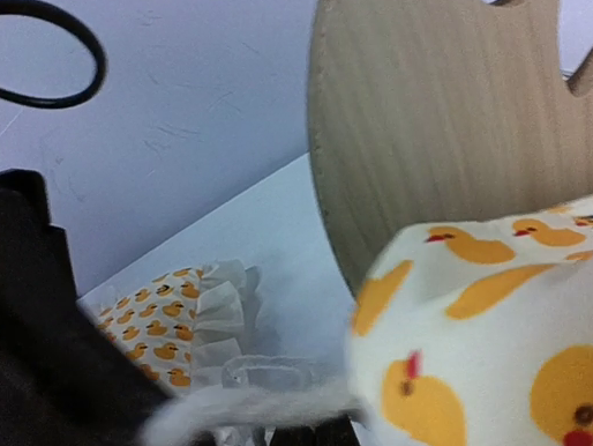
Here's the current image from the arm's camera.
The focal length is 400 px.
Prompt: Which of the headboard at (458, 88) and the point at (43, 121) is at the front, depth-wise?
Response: The headboard at (458, 88) sits closer.

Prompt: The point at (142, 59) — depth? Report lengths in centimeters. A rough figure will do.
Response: 42cm.

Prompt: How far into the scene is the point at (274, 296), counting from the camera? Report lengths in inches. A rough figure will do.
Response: Close to 13in.

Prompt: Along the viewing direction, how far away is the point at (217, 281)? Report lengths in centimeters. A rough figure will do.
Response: It's roughly 32cm from the lens.

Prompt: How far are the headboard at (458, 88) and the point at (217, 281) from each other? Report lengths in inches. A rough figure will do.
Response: I'd say 10in.

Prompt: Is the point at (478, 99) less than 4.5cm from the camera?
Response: no

